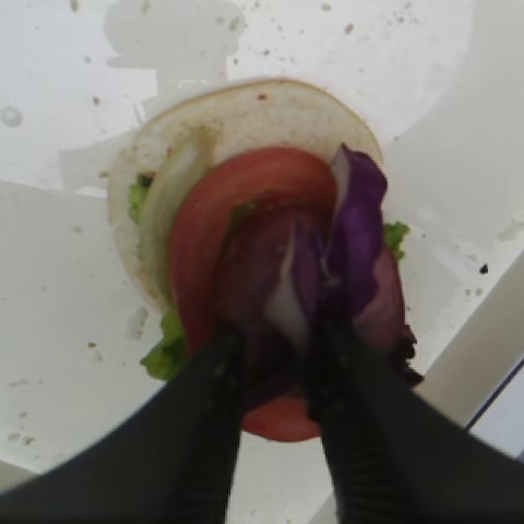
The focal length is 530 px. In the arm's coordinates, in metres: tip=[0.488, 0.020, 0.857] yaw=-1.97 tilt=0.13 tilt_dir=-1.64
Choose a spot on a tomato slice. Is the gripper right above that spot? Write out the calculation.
Tomato slice: at (225, 218)
Where the gripper would land: (284, 360)
Offset right in the picture: about -0.012 m
Offset up in the picture: about 0.023 m
Picture right, in the arm's axes = (cos(yaw), sin(yaw)) = (cos(-1.97), sin(-1.97)) = (-0.389, -0.921)
Picture up, in the arm's axes = (-sin(yaw), cos(yaw)) = (0.921, -0.389)
Move = offset right * picture right + offset up * picture up = -0.012 * (-0.389, -0.921) + 0.023 * (0.921, -0.389) = (0.026, 0.002) m
New position = tip + move = (0.488, 0.020) + (0.026, 0.002) = (0.514, 0.022) m
Distance to move = sqrt(0.026^2 + 0.002^2) = 0.026 m
Lined up (within 0.02 m)? 0.026 >= 0.02, so no
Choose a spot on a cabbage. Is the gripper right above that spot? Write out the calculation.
Cabbage: at (349, 234)
Where the gripper would land: (284, 360)
Offset right in the picture: about 0.016 m
Offset up in the picture: about 0.025 m
Picture right, in the arm's axes = (cos(yaw), sin(yaw)) = (cos(-1.97), sin(-1.97)) = (-0.389, -0.921)
Picture up, in the arm's axes = (-sin(yaw), cos(yaw)) = (0.921, -0.389)
Move = offset right * picture right + offset up * picture up = 0.016 * (-0.389, -0.921) + 0.025 * (0.921, -0.389) = (0.017, -0.024) m
New position = tip + move = (0.488, 0.020) + (0.017, -0.024) = (0.505, -0.004) m
Distance to move = sqrt(0.017^2 + (-0.024)^2) = 0.029 m
Lined up (within 0.02 m)? 0.029 >= 0.02, so no
